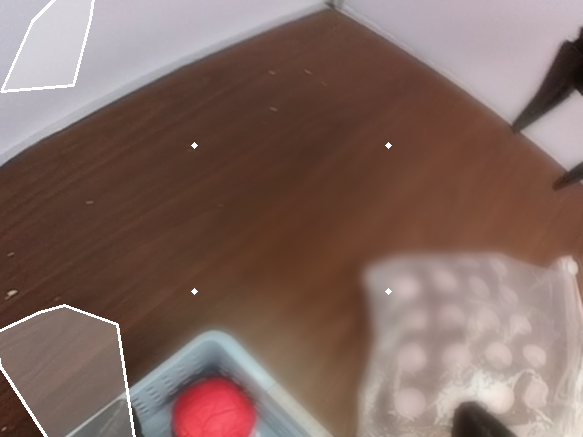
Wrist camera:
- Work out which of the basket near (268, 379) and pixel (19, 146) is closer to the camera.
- The basket near (268, 379) is nearer the lens.
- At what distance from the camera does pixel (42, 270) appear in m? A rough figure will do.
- It's about 0.39 m away.
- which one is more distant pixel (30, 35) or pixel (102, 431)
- Pixel (30, 35) sits farther back.
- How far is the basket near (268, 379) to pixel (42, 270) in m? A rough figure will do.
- Best guess: 0.27 m.
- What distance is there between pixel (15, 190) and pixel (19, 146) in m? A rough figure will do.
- That's roughly 0.08 m.
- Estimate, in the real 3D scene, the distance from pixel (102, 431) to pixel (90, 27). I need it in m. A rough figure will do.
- They're about 0.53 m apart.
